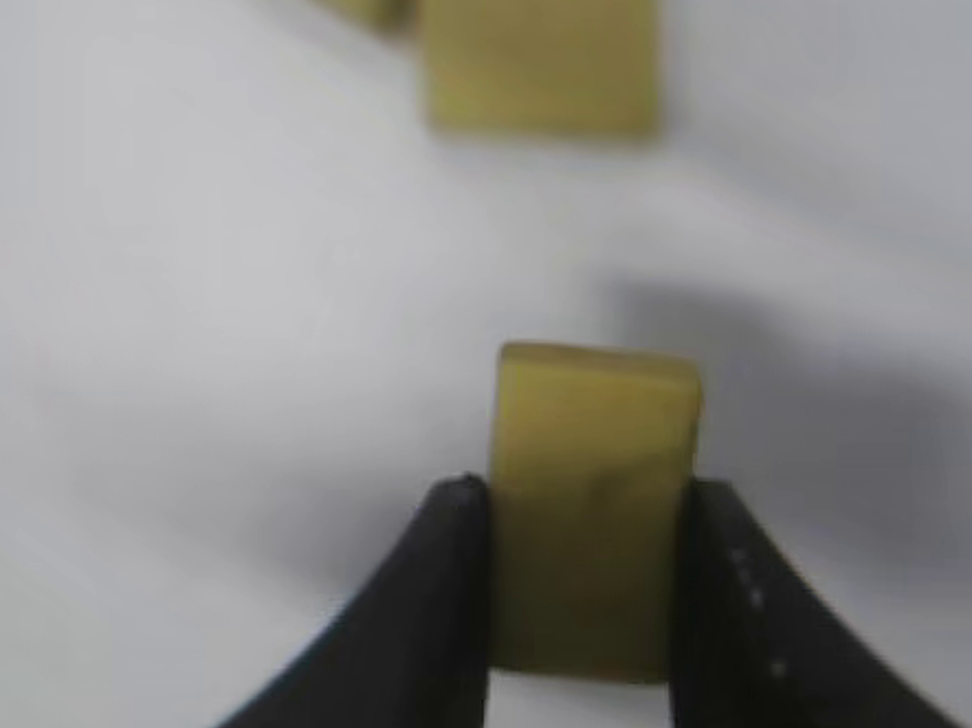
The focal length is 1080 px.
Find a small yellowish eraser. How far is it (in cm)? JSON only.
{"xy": [592, 427], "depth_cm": 11.3}
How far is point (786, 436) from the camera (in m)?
0.168
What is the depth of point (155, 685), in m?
0.175
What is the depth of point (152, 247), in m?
0.171
